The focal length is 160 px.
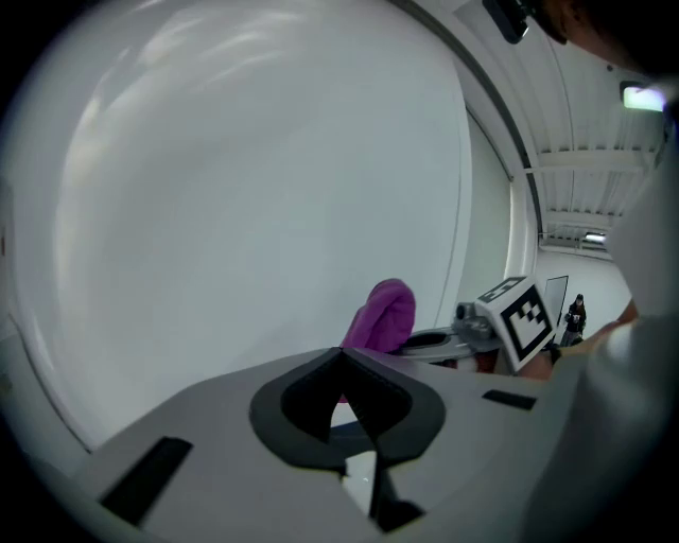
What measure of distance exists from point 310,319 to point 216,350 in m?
0.190

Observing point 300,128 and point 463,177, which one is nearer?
point 300,128

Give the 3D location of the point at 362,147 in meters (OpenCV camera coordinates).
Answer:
(0.047, -0.263, 0.291)

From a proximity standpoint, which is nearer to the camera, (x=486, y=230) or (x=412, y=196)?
(x=412, y=196)

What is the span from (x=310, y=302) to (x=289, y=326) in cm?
6.0

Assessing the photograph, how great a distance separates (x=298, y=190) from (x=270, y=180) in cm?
5.2

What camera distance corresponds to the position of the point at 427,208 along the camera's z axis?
388 millimetres

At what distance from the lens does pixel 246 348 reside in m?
0.259

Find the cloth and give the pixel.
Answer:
(383, 315)

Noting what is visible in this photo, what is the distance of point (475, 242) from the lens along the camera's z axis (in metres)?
0.716

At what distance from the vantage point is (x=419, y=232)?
0.388 meters

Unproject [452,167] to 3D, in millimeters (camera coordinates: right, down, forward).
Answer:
(381, -354, 421)

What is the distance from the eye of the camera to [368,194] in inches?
12.30

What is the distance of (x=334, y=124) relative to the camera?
0.259m

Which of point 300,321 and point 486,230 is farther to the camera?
point 486,230

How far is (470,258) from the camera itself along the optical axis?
68.0 centimetres

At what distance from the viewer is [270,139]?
22.2 centimetres

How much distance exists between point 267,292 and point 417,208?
39.7 cm
